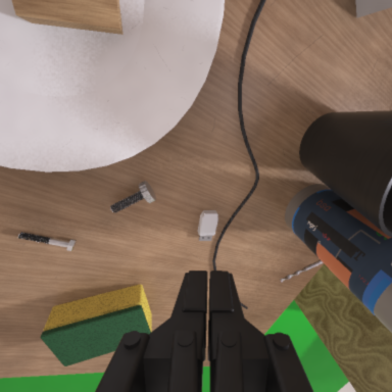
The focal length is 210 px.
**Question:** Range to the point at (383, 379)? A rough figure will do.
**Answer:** 43 cm

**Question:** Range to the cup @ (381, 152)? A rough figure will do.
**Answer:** 12 cm

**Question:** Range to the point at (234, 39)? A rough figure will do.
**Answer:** 15 cm

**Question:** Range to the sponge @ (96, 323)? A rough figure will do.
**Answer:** 21 cm

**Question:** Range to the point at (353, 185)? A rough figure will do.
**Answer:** 14 cm

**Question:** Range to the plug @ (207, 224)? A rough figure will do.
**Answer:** 21 cm

